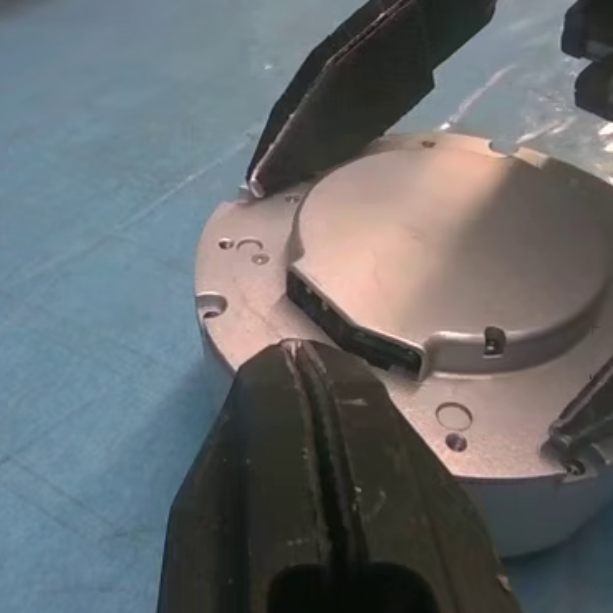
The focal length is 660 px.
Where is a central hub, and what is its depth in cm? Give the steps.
Pixel: (443, 259)
Endpoints: (293, 235), (604, 293)
Size in pixels = sqrt((604 - 293)^2 + (293 - 235)^2) = 316 px
Real size: about 5.2 cm
Distance from the camera = focal length * real size / size in pixels = 660 * 5.2 / 316 = 10.9 cm
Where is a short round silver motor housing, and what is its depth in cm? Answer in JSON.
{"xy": [482, 274], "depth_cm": 10.9}
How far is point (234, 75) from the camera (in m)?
0.297
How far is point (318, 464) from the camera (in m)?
0.070
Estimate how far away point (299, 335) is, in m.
0.112
